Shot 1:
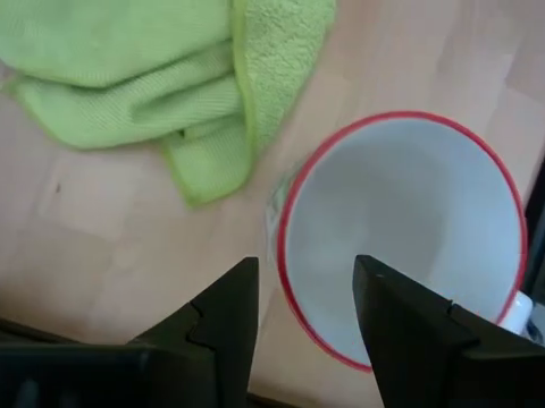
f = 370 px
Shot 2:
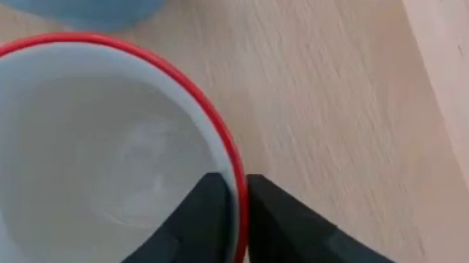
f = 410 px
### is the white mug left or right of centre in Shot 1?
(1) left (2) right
(2) right

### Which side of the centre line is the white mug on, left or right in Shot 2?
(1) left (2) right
(1) left

